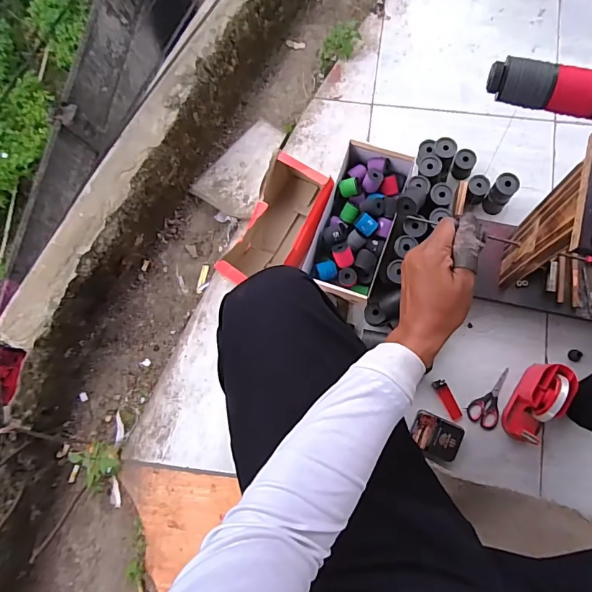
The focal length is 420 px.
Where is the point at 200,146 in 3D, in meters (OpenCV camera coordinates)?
(-0.200, -0.326, 0.968)

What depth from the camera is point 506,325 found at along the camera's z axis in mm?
783

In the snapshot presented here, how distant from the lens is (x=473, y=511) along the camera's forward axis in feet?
2.23

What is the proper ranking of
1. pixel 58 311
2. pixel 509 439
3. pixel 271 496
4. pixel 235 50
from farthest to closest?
pixel 235 50
pixel 58 311
pixel 509 439
pixel 271 496

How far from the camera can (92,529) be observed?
0.88 metres

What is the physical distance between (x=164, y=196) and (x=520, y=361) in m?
0.80

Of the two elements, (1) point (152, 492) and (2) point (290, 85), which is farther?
(2) point (290, 85)

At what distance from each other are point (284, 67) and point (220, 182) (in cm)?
33.3

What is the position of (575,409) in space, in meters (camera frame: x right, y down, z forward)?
(0.492, 0.201, 0.666)

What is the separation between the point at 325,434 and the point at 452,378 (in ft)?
1.53

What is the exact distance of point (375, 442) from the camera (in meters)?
0.41

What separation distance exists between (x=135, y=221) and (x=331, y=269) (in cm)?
39.7

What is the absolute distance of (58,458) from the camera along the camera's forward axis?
90.2cm

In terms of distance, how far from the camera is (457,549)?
17.84 inches

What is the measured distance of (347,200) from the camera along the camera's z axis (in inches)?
32.54

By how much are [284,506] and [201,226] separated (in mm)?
730

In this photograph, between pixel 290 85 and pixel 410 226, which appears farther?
pixel 290 85

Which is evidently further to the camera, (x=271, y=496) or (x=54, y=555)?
(x=54, y=555)

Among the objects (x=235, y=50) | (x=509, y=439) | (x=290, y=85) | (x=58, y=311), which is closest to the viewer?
(x=509, y=439)

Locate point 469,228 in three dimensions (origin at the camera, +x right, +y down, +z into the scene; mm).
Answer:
(192, -74, 437)

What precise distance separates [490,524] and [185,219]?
0.86 m

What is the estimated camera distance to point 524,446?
0.73 metres

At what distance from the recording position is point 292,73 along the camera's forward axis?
1.01 metres
